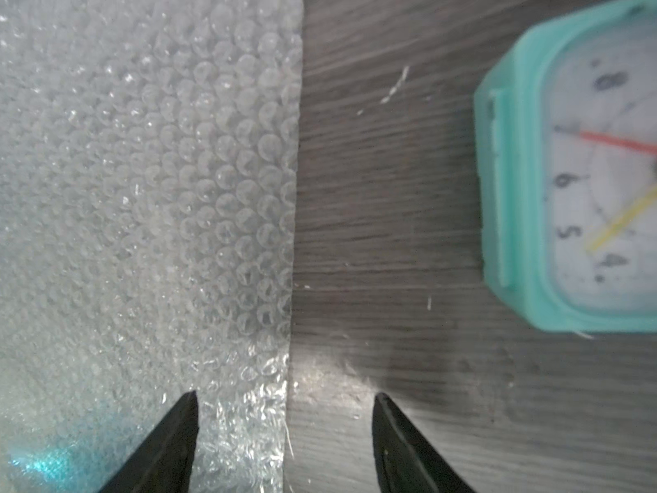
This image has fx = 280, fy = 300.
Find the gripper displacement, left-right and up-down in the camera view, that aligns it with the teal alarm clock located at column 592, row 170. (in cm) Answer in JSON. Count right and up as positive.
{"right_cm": 6, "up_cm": 8}

